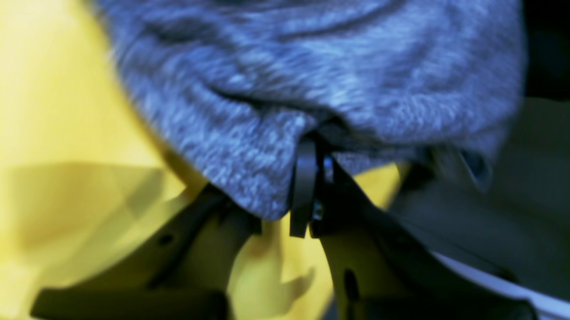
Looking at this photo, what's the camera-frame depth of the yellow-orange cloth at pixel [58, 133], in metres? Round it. 0.07 metres
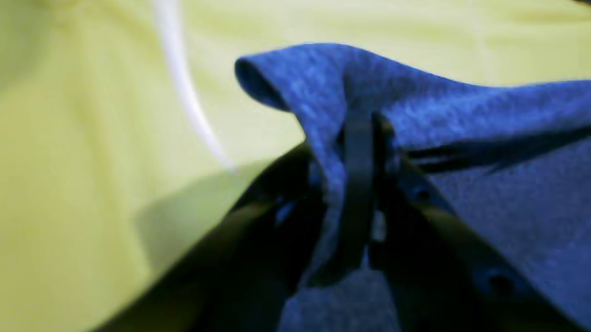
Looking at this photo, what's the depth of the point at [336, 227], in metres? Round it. 0.10 metres
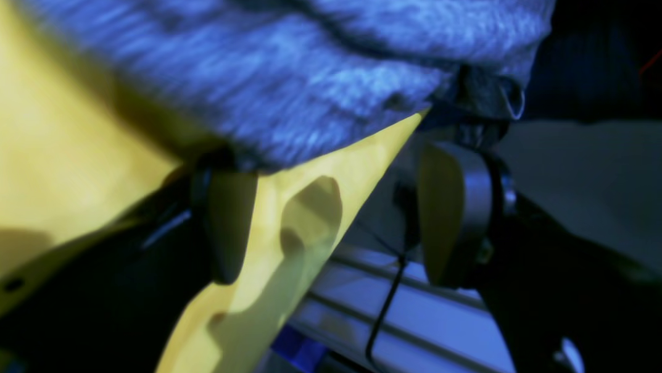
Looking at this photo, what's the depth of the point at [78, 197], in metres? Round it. 0.08 metres
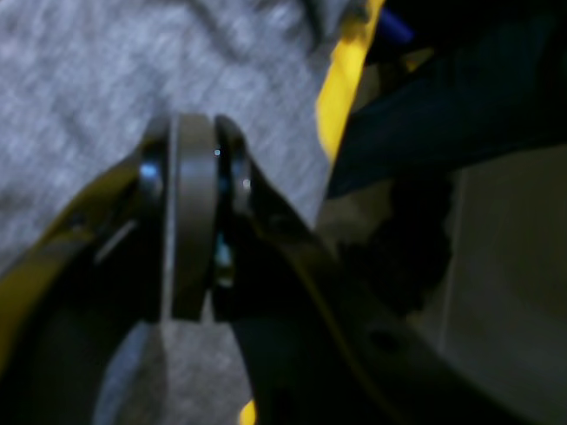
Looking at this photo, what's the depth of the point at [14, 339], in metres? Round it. 0.06 metres
